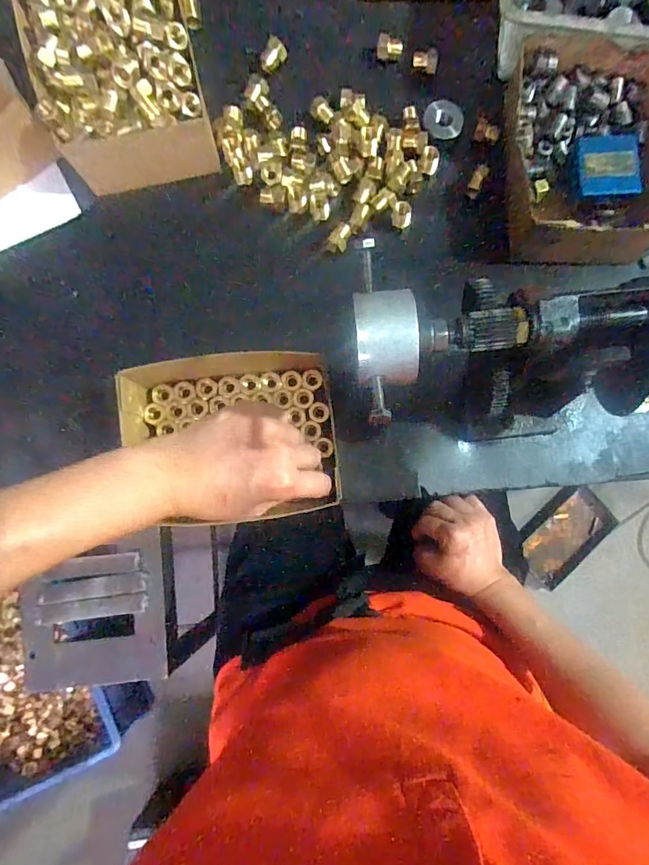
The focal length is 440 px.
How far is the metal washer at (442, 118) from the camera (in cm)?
40.0
